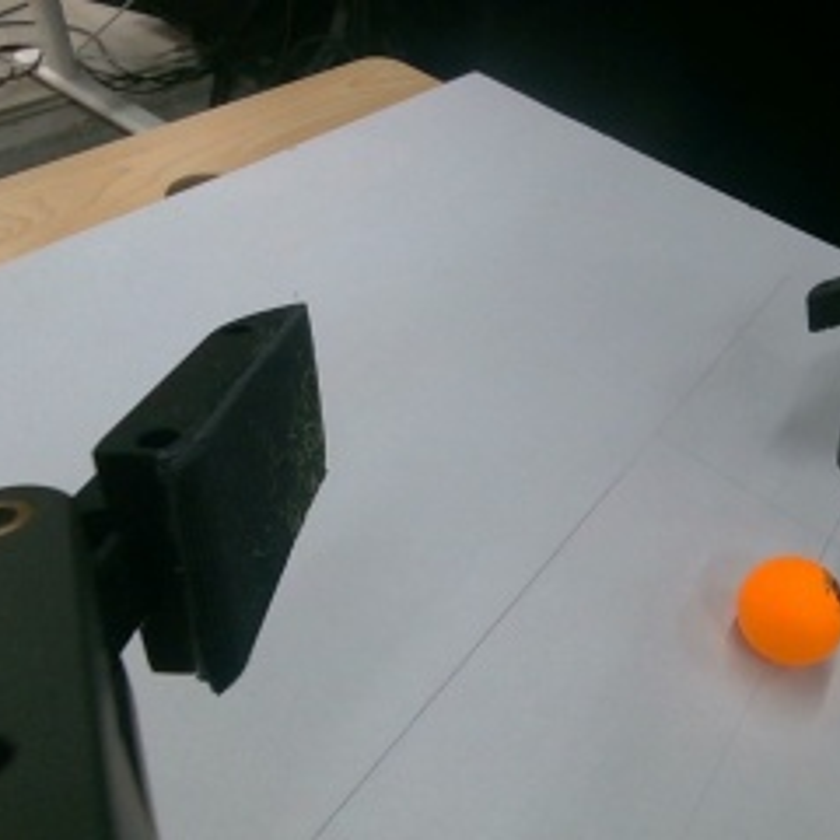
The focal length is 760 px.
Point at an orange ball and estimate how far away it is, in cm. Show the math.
Location: (789, 600)
Edge pixels: (794, 558), (794, 663)
Apparent size = 663 − 558 = 105 px
True size ≈ 3.7 cm
Distance from the camera = focal length × true size / apparent size = 760 × 3.7 / 105 = 26.8 cm
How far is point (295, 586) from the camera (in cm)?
27.9
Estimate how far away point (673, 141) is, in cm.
130.7
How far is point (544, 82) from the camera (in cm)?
142.7
